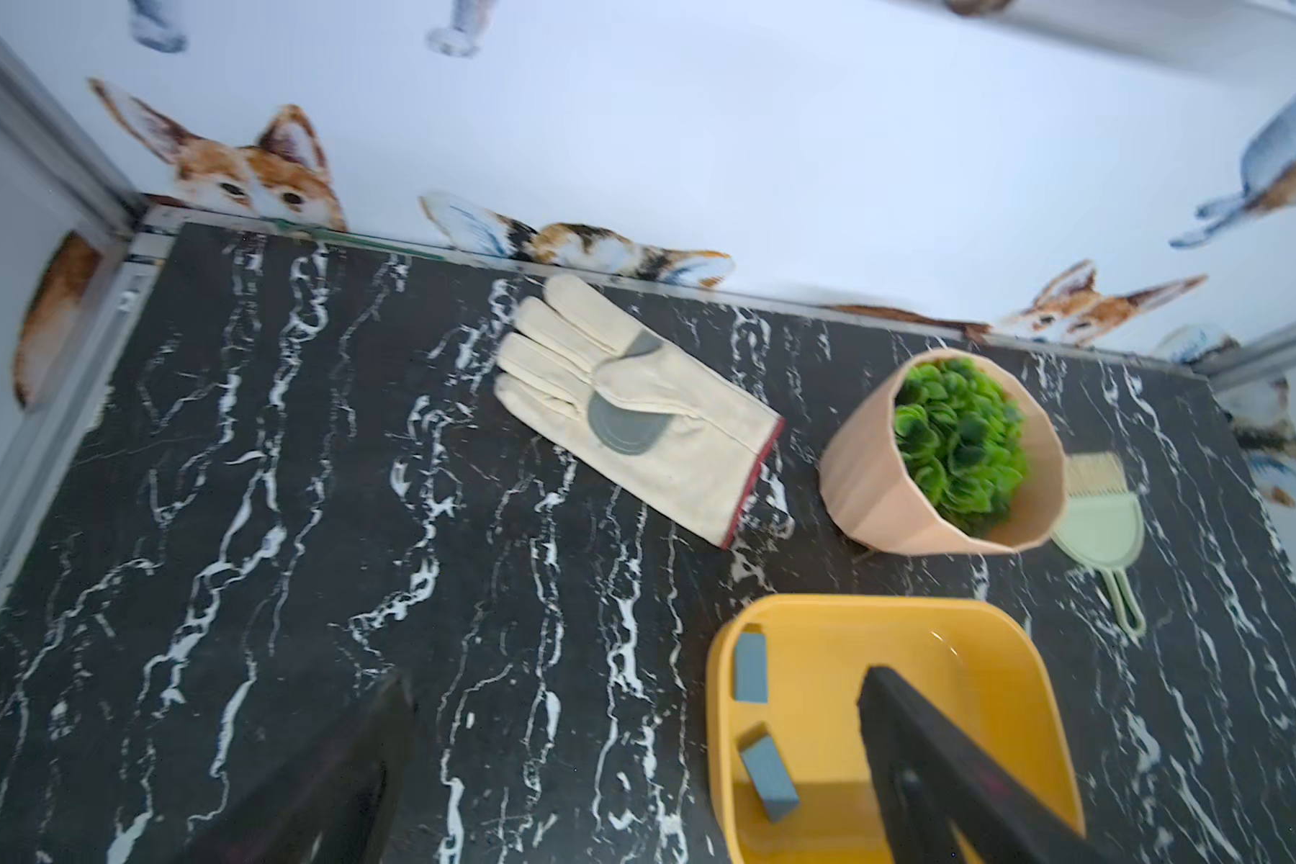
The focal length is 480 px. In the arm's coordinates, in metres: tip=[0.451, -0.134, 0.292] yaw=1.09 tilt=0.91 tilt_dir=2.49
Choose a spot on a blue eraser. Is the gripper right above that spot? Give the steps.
Blue eraser: pixel (760, 757)
Spot straight below the gripper: (559, 664)
Offset right in the picture ~ 0.141 m
Offset up in the picture ~ -0.056 m
Picture right, in the arm's axes = (cos(yaw), sin(yaw)) = (cos(1.09), sin(1.09)) = (0.462, 0.887)
Picture up, in the arm's axes = (-sin(yaw), cos(yaw)) = (-0.887, 0.462)
Move = offset right * picture right + offset up * picture up = 0.141 * (0.462, 0.887) + (-0.056) * (-0.887, 0.462) = (0.115, 0.099) m
Goal = tip + move = (0.451, -0.134) + (0.115, 0.099) = (0.566, -0.035) m
Distance to move = sqrt(0.115**2 + 0.099**2) = 0.152 m
Lined up (within 0.02 m)? 0.152 >= 0.02, so no
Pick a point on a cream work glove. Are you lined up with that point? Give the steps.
Cream work glove: pixel (602, 385)
Spot straight below the gripper: (559, 664)
Offset right in the picture ~ 0.021 m
Offset up in the picture ~ 0.199 m
Picture right, in the arm's axes = (cos(yaw), sin(yaw)) = (cos(1.09), sin(1.09)) = (0.462, 0.887)
Picture up, in the arm's axes = (-sin(yaw), cos(yaw)) = (-0.887, 0.462)
Move = offset right * picture right + offset up * picture up = 0.021 * (0.462, 0.887) + 0.199 * (-0.887, 0.462) = (-0.167, 0.111) m
Goal = tip + move = (0.451, -0.134) + (-0.167, 0.111) = (0.284, -0.023) m
Distance to move = sqrt((-0.167)**2 + 0.111**2) = 0.201 m
Lined up (within 0.02 m)? 0.201 >= 0.02, so no
